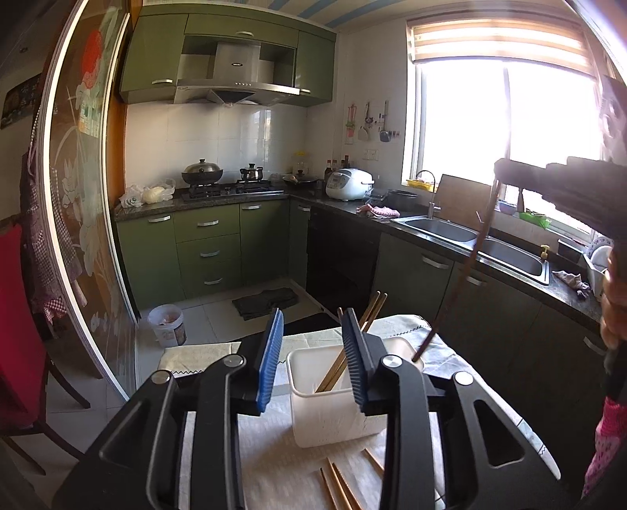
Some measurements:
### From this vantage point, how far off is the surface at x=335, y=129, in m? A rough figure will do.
That's 1.93 m.

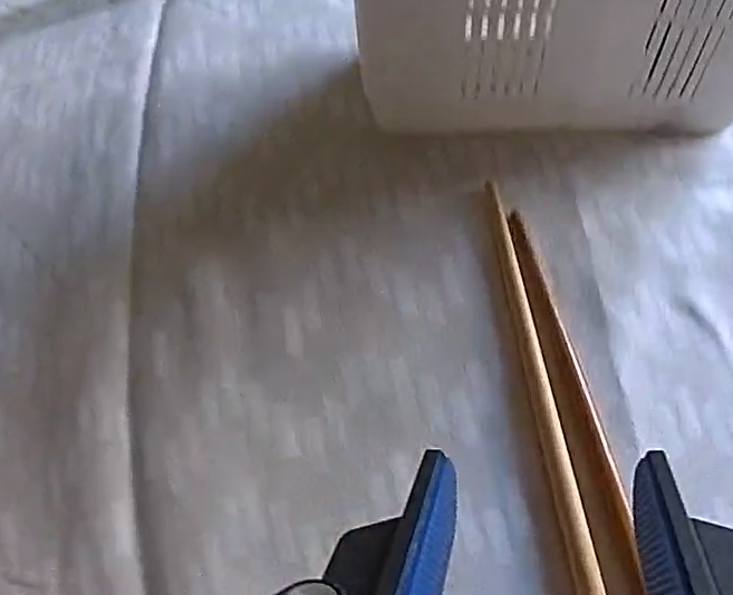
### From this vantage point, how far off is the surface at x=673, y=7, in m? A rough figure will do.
That's 0.16 m.

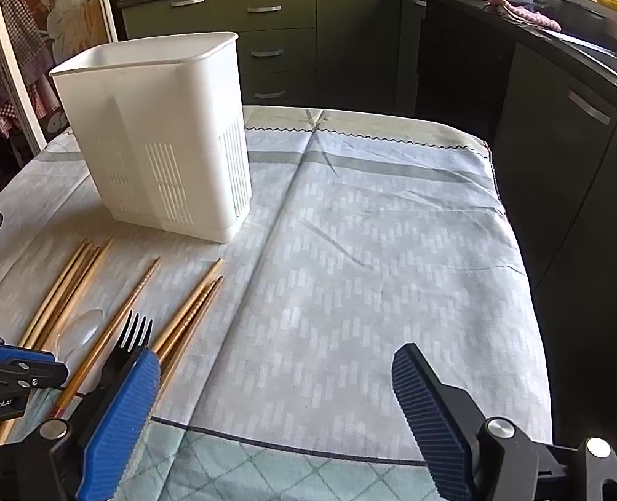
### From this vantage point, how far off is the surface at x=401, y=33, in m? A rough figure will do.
That's 1.52 m.

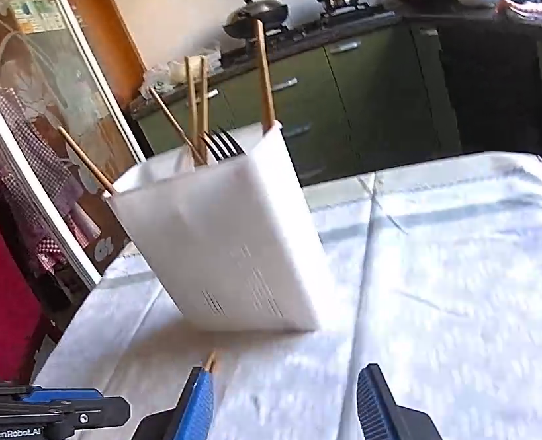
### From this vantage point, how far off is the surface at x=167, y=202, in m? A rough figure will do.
That's 0.28 m.

